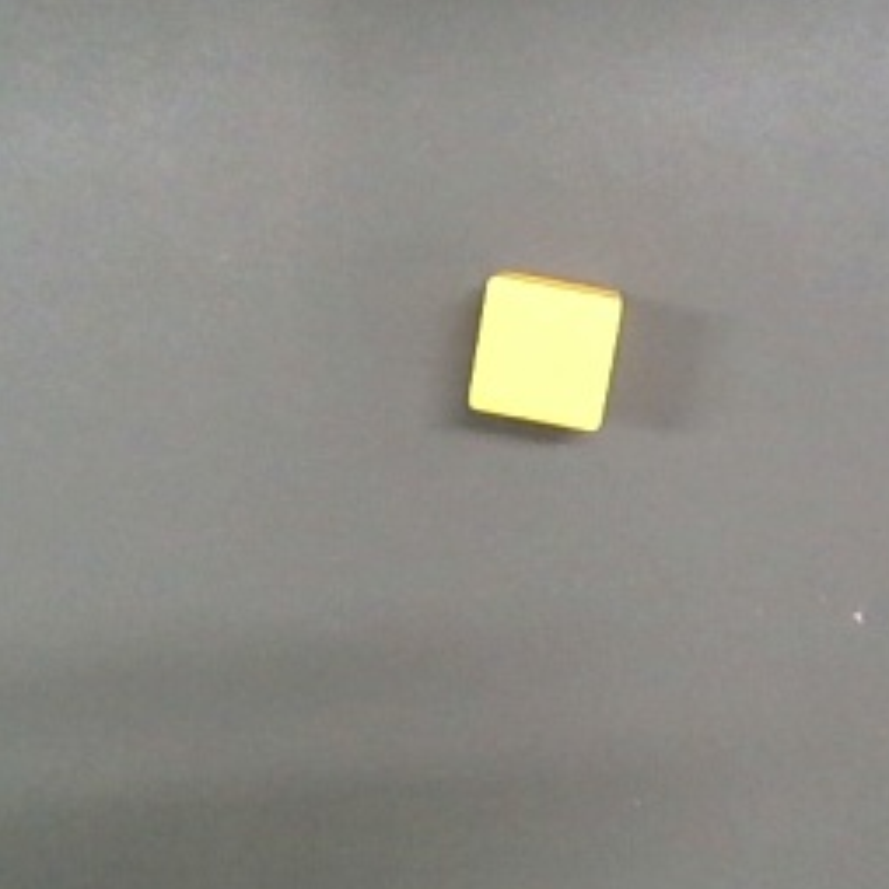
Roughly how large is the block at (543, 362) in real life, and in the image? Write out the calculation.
Real size ≈ 5.2 cm
Opposite edges: (533, 420), (557, 282)
Size in pixels = sqrt((557 - 533)^2 + (420 - 282)^2) = 140 px
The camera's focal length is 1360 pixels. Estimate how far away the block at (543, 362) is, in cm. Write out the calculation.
Depth = focal length * real size / size in pixels = 1360 * 5.2 / 140 = 50.5 cm
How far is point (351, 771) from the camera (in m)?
0.58
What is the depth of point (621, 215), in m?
0.54
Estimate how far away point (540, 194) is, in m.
0.54
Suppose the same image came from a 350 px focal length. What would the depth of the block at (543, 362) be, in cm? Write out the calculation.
Depth = focal length * real size / size in pixels = 350 * 5.2 / 140 = 13.0 cm
